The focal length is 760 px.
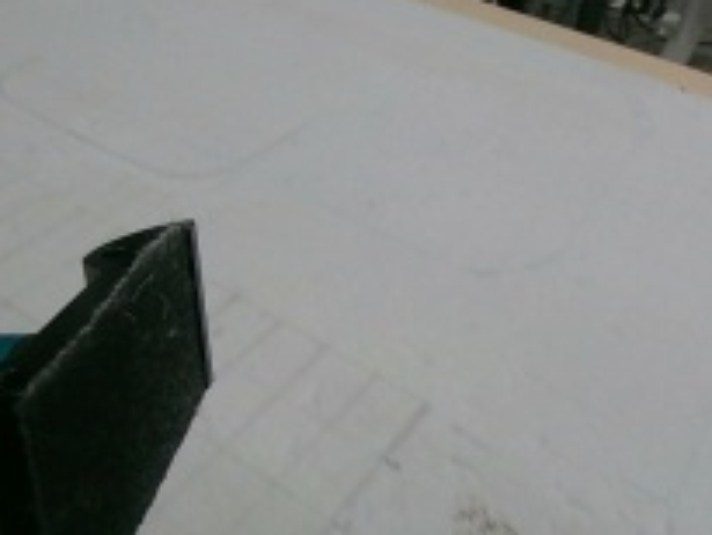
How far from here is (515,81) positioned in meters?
0.388

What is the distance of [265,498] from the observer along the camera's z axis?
20.9 centimetres

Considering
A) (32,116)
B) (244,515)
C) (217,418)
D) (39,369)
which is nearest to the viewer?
(39,369)

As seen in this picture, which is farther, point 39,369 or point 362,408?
point 362,408

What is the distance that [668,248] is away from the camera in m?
0.290

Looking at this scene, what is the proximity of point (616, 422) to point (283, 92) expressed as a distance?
0.747ft

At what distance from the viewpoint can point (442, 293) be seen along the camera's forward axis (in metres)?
0.269

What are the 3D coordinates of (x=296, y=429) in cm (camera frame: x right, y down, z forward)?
(-1.7, 4.7, 22.6)

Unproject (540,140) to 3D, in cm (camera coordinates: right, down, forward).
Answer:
(8.7, -6.0, 34.7)

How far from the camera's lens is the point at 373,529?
0.662 feet

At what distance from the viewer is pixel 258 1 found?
454mm

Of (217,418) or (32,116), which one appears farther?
(32,116)

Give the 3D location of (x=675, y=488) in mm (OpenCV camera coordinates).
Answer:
(92, 63, 211)

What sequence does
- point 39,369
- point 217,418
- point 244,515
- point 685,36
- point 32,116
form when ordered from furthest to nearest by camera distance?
point 685,36 → point 32,116 → point 217,418 → point 244,515 → point 39,369

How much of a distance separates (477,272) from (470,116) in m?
0.113

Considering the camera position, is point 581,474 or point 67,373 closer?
point 67,373

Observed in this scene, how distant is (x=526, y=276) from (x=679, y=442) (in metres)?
0.081

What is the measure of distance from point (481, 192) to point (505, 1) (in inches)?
60.08

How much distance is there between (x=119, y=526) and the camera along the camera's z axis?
77 mm

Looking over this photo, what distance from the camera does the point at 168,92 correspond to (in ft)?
1.208

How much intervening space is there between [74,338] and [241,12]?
1.331ft

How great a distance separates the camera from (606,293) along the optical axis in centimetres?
27.0

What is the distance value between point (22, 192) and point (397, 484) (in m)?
0.192
